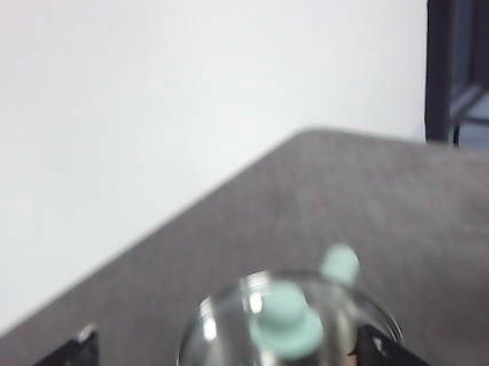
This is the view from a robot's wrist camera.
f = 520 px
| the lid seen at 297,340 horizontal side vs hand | Right. |
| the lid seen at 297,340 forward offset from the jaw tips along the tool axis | 20 cm. |
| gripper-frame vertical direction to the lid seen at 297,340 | Down. |
